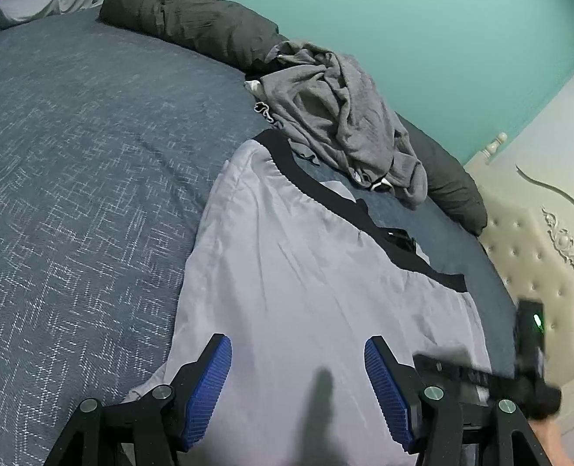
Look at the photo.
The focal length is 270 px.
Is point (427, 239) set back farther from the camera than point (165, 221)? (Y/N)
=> Y
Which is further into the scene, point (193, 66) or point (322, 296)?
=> point (193, 66)
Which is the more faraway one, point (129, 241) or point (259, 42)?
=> point (259, 42)
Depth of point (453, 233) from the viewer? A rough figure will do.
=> 897 mm
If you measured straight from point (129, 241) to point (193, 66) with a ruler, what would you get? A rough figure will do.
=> 515 mm
